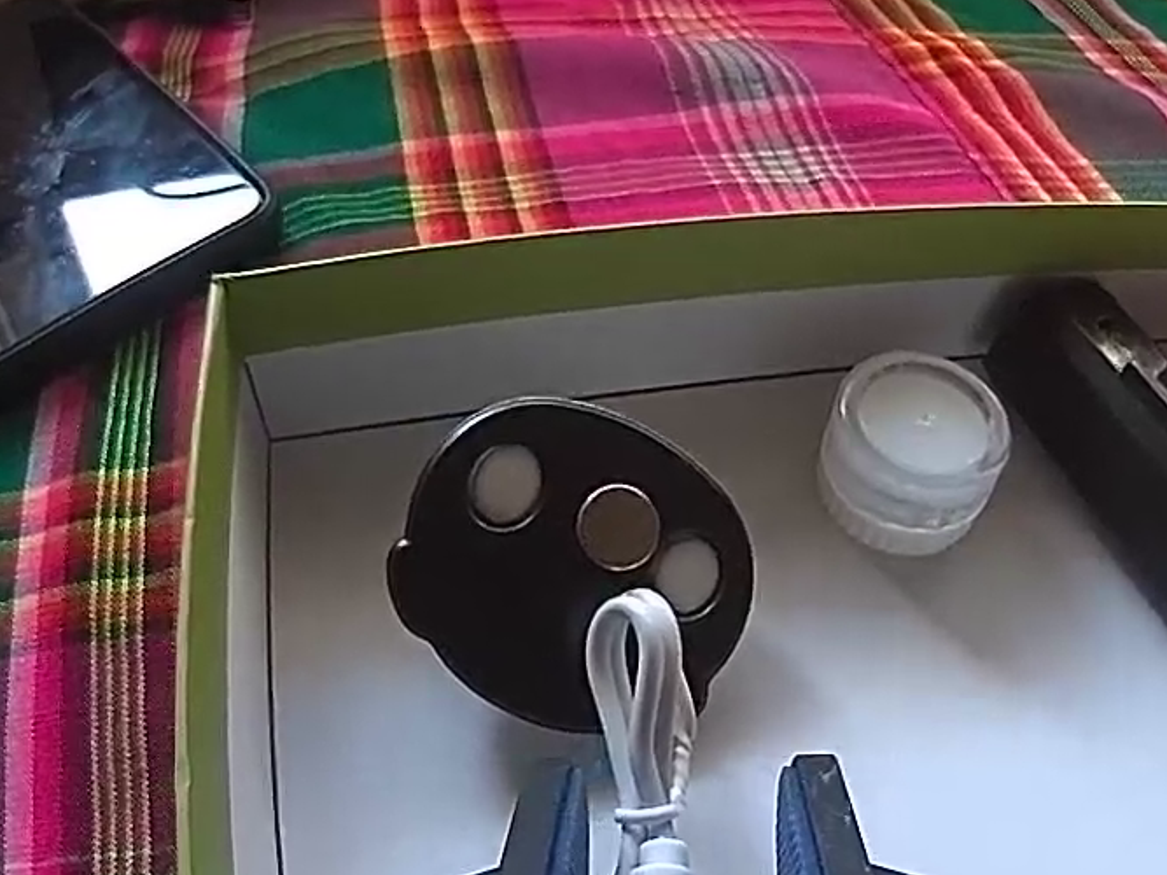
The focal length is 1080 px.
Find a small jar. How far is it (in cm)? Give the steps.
Pixel: (917, 436)
Opposite edges: (873, 549), (948, 360)
Span in the image = √((948 − 873)² + (549 − 360)²) = 203 px
Physical span ≈ 3.1 cm
Distance = focal length × physical span / span in the image = 1080 × 3.1 / 203 = 16.5 cm
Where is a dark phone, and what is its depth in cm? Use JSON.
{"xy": [42, 191], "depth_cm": 19.3}
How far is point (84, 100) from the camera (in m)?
0.214
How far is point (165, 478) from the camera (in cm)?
16.3
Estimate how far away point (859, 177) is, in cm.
22.5
